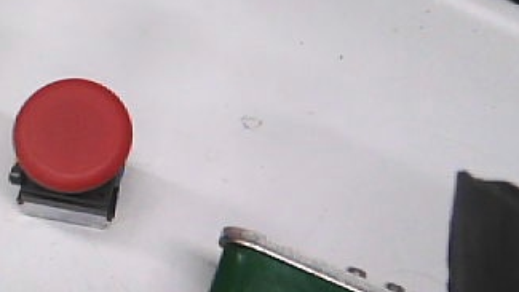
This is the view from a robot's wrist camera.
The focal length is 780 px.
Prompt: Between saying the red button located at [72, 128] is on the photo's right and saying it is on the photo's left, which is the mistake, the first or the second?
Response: The first.

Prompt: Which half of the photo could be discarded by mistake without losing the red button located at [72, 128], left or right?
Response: Right.

